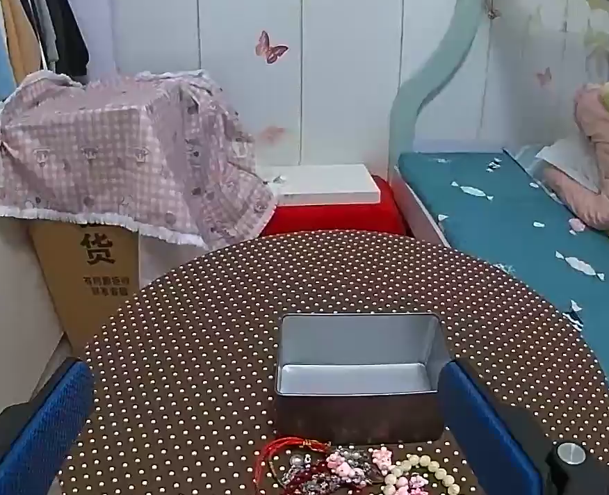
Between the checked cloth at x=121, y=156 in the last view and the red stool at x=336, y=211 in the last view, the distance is 31.0 inches.
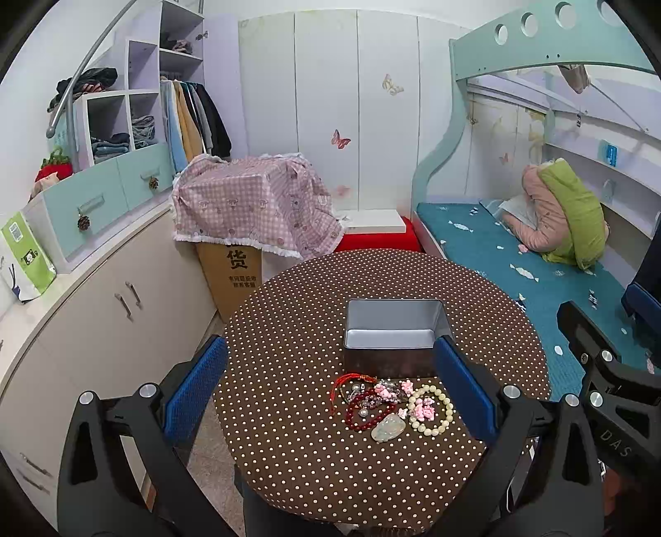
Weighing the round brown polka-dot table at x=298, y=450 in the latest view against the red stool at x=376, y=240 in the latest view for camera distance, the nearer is the round brown polka-dot table.
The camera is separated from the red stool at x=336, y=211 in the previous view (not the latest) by 59.3 inches.
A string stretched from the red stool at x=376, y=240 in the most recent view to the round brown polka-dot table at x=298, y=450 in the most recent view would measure 52.7 inches.
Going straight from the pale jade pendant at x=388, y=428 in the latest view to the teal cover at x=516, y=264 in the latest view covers 45.2 inches.
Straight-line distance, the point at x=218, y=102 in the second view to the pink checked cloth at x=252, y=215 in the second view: 36.9 inches.
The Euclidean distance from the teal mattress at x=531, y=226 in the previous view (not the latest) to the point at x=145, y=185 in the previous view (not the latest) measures 45.0 inches.
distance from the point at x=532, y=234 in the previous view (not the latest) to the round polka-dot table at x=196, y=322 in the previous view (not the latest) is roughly 43.7 inches
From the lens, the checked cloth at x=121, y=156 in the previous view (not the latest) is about 37.7 inches away.
